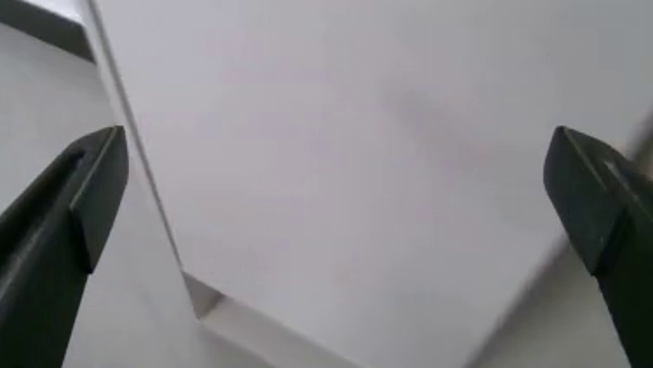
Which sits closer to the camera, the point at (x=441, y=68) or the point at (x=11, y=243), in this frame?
the point at (x=11, y=243)
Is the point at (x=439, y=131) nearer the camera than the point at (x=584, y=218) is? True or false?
false
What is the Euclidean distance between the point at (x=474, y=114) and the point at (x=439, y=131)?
about 2.1 cm
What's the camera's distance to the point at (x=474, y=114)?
about 24.4 cm
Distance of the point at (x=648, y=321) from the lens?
about 9.4 cm
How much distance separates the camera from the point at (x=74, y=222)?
about 9.7 cm
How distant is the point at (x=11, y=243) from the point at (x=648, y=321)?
about 10.3 cm
